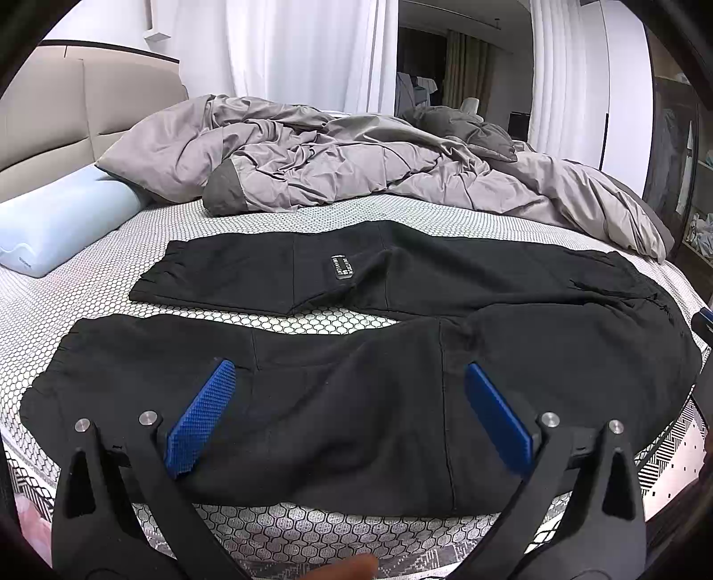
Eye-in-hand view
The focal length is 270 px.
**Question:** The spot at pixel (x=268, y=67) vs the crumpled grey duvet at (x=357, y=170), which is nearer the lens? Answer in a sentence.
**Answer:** Between the spot at pixel (x=268, y=67) and the crumpled grey duvet at (x=357, y=170), the one more in the foreground is the crumpled grey duvet at (x=357, y=170).

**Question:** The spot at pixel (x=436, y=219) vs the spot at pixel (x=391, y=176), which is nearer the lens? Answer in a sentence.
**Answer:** Between the spot at pixel (x=436, y=219) and the spot at pixel (x=391, y=176), the one more in the foreground is the spot at pixel (x=436, y=219).

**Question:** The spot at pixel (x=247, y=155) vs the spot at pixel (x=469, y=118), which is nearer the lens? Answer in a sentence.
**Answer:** Between the spot at pixel (x=247, y=155) and the spot at pixel (x=469, y=118), the one more in the foreground is the spot at pixel (x=247, y=155).

